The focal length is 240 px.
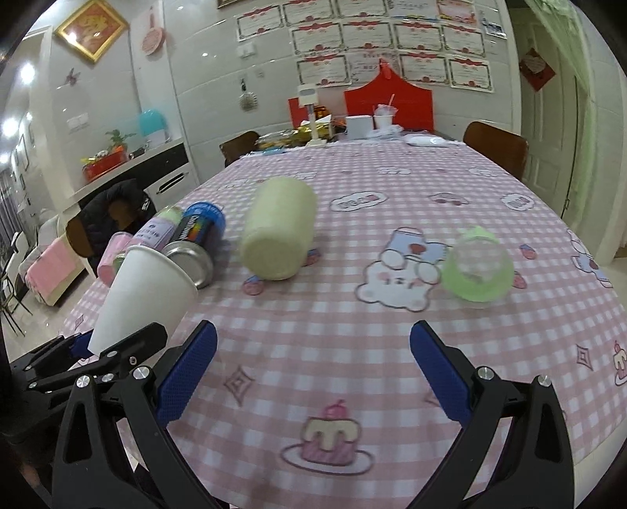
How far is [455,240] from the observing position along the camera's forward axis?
0.254 metres

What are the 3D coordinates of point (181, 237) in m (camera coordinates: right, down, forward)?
(-0.135, -0.019, 0.225)

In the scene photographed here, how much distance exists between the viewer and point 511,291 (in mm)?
176

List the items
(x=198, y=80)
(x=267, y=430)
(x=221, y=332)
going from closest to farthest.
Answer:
1. (x=267, y=430)
2. (x=221, y=332)
3. (x=198, y=80)

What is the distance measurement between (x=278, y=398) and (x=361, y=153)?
0.642m

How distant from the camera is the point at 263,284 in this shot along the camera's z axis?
0.809 ft

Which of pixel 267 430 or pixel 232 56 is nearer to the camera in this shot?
pixel 267 430

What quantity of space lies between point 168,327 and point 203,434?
3.21 inches

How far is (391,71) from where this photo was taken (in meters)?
0.790

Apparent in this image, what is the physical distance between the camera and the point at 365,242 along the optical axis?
279 mm

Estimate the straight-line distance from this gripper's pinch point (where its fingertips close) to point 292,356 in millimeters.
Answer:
62

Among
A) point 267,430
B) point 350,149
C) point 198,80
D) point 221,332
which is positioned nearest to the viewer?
point 267,430

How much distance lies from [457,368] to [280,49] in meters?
1.470

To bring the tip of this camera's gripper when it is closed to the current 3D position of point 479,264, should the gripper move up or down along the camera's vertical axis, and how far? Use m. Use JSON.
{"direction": "up", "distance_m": 0.028}

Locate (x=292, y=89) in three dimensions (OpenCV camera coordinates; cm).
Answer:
(-11.1, -90.7, 109.2)

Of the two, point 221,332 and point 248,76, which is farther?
point 248,76

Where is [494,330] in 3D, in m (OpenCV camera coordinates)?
(0.150, 0.062, 0.151)

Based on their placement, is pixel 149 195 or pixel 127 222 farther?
pixel 149 195

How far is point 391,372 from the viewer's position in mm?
149

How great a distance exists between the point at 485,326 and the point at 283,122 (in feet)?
4.505

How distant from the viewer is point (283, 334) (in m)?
0.191

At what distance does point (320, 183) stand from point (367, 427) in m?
0.429

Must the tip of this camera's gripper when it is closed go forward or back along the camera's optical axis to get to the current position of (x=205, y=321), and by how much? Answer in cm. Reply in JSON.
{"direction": "back", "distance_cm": 2.5}

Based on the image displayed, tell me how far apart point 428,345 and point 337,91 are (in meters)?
1.339

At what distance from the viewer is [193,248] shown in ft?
0.735

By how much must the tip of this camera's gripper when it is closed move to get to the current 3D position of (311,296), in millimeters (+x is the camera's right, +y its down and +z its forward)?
(-2, 1, 94)

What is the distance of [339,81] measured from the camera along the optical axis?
3.378ft
